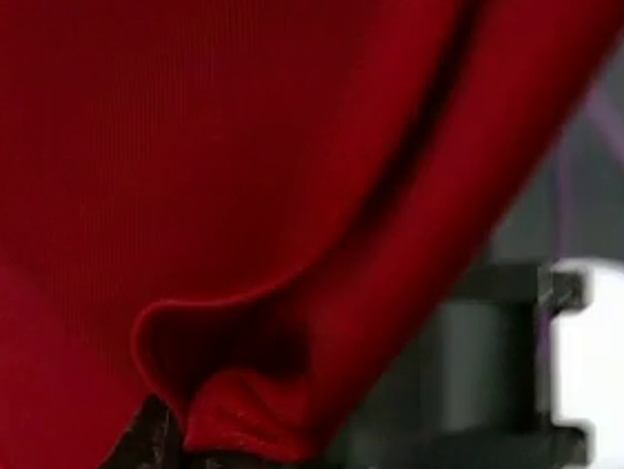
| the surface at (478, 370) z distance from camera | 26.6 cm |
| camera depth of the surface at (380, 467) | 27.5 cm |
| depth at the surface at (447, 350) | 26.8 cm |
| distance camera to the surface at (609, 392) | 25.7 cm |
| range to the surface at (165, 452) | 10.8 cm |
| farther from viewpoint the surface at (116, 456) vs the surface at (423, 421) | the surface at (423, 421) |
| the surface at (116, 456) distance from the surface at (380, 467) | 18.1 cm |
